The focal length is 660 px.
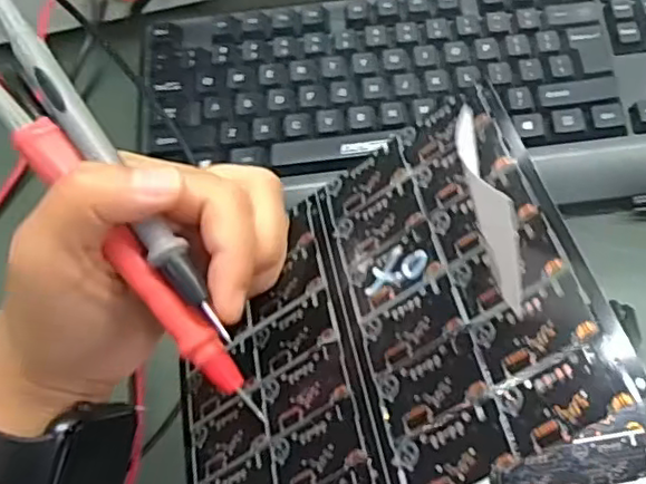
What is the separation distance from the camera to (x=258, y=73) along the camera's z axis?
431 millimetres

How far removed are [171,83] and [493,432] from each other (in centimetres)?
32.5

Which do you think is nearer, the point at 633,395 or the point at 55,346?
the point at 633,395

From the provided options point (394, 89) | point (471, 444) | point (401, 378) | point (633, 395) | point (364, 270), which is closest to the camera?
point (633, 395)

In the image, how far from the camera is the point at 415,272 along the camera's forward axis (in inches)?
9.10

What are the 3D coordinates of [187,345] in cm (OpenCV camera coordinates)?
(-4.5, 3.6, 23.9)

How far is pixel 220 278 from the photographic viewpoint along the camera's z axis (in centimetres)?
23.9

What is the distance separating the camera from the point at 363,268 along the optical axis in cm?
24.8

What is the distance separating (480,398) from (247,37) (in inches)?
12.56

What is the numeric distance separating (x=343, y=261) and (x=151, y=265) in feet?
0.218

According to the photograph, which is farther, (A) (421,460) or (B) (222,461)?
(B) (222,461)

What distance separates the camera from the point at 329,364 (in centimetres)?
23.8

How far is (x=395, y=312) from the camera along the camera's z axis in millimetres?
228

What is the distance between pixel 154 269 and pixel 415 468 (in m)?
0.111

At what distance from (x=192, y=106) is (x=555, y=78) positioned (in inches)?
8.68

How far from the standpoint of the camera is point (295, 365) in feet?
0.812

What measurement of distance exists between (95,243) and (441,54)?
10.08 inches

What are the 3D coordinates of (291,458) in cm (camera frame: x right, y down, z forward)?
(-1.0, 7.5, 23.0)

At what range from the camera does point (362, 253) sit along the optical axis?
0.251 meters

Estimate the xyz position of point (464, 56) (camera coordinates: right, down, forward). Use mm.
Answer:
(88, -114, 408)

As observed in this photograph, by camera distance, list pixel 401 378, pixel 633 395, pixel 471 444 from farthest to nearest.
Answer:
pixel 401 378, pixel 471 444, pixel 633 395

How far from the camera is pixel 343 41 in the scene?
0.430 m

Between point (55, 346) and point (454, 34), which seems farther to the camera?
point (454, 34)
